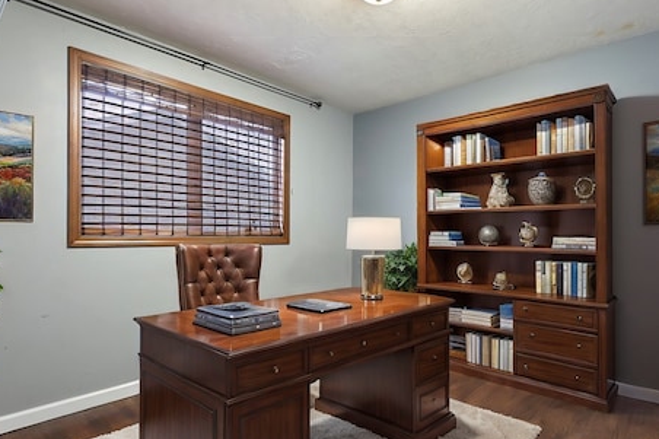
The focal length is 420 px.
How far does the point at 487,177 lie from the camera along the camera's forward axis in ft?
11.8

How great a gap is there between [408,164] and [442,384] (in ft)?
7.93

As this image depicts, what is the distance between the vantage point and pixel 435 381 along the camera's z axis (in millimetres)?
2280

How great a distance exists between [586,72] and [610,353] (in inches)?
81.0

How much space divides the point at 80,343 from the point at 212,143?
1.71 m

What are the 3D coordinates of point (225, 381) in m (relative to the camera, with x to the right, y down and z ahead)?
(-0.35, 0.55, 1.42)

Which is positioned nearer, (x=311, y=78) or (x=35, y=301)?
(x=35, y=301)

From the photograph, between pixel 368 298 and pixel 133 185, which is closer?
pixel 368 298

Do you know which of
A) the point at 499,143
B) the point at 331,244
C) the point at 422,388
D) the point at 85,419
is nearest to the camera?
the point at 422,388

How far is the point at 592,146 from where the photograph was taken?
2789 millimetres

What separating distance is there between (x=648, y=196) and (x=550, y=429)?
171 cm

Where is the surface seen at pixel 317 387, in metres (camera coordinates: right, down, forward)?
(-0.09, 1.25, 3.09)

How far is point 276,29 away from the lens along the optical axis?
9.58 ft

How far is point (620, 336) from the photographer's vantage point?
287 centimetres

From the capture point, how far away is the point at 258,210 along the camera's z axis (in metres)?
3.83

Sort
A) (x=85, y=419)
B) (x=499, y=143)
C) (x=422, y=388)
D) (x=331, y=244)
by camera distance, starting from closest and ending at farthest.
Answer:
(x=422, y=388) < (x=85, y=419) < (x=499, y=143) < (x=331, y=244)

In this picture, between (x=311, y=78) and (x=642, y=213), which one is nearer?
(x=642, y=213)

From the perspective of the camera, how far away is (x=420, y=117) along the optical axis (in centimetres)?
417

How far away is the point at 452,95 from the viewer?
155 inches

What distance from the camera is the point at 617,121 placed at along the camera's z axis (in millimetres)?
2912

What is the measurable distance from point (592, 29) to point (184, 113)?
2977mm

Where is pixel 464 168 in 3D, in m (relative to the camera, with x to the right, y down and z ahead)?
(1.14, -0.43, 3.46)

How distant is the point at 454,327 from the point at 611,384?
1224 mm
